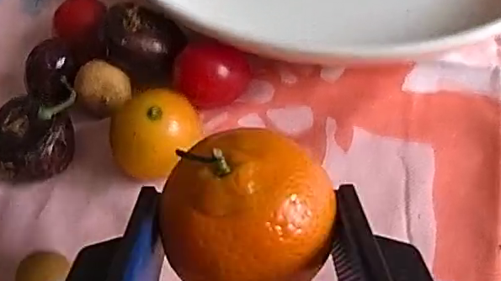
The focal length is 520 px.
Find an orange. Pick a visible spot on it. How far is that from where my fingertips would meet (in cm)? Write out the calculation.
Where the fingertips would meet: pixel (256, 212), depth ≈ 12.9 cm
Orange: pixel (248, 215), depth ≈ 9.9 cm
Forward = object depth - fingertip depth = 9.9 - 12.9 = -3.0 cm
Right of the fingertips ≈ -0.2 cm
Down from the fingertips ≈ -0.8 cm
Distance = √(forward² + right² + down²) = √((-3.0)² + (-0.2)² + (-0.8)²) = 3.1 cm
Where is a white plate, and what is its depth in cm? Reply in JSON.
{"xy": [343, 9], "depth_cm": 24.5}
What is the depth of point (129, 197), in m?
0.200
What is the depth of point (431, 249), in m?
0.171
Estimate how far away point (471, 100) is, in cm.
20.9
